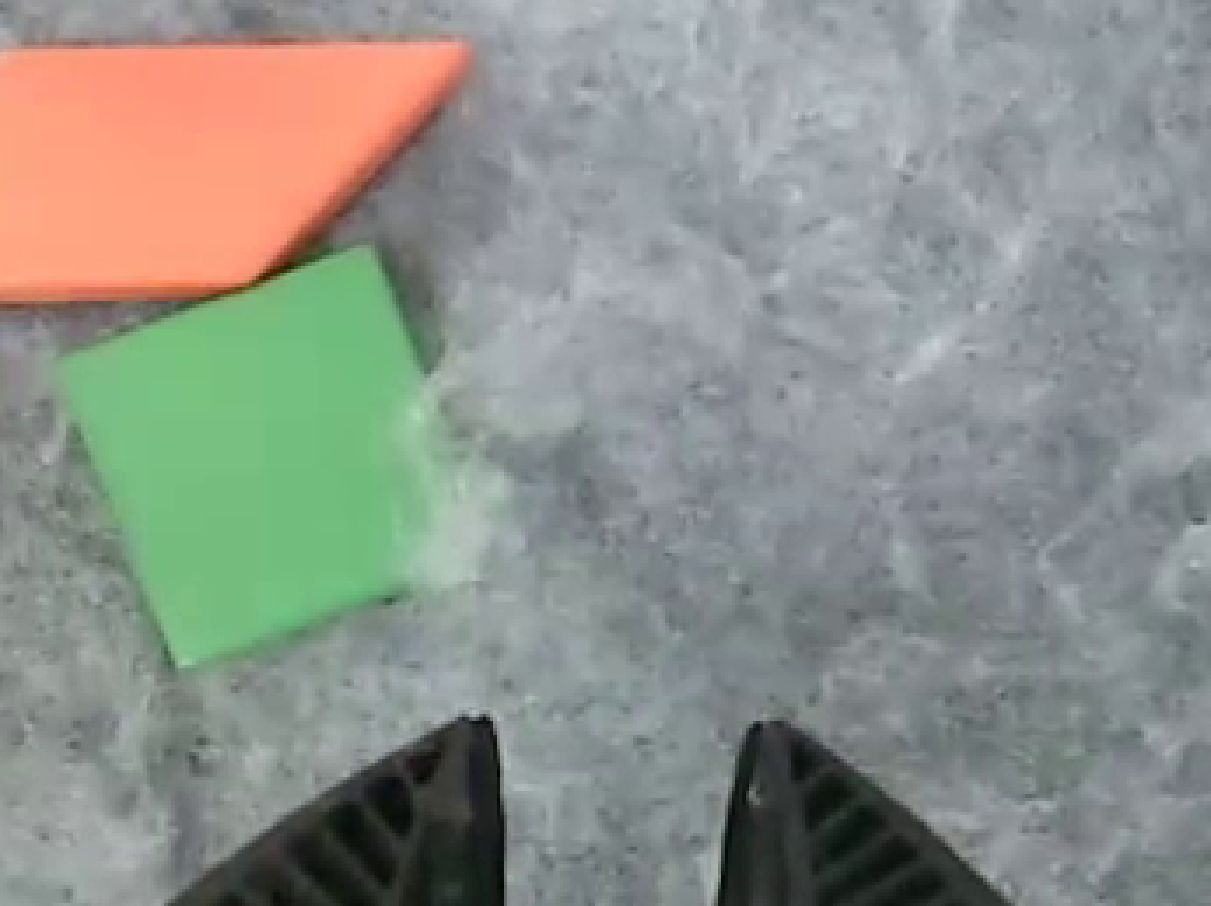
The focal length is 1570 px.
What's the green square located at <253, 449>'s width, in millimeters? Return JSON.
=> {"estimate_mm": 32}
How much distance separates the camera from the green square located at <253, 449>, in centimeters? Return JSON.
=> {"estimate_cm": 16.4}
